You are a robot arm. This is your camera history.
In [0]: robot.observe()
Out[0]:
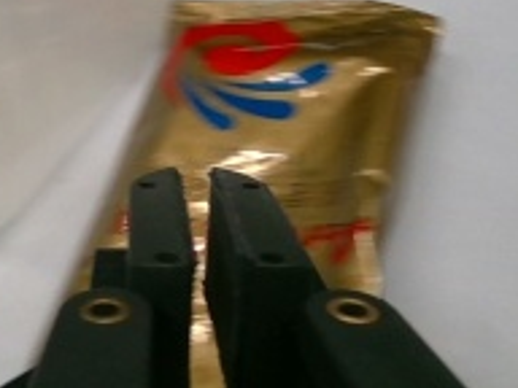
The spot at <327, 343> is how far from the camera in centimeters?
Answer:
6.8
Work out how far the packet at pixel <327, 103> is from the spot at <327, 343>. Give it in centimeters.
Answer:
13.4
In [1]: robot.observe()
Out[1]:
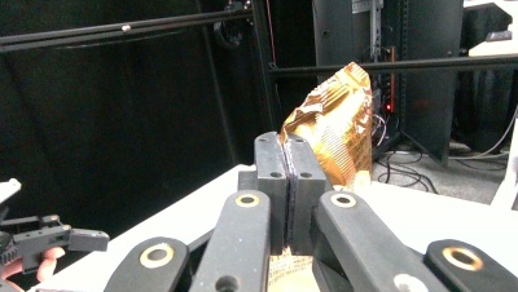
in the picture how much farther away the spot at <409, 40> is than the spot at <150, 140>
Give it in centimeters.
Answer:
51.2
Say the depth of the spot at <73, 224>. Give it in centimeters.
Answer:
100.3
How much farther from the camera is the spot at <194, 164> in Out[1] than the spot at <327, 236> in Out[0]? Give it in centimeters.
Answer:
117.8
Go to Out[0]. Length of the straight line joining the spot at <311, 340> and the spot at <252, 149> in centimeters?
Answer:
11.8
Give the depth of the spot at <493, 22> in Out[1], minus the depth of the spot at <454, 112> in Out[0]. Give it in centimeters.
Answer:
131.7
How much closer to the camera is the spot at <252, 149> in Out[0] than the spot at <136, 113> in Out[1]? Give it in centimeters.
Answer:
92.9
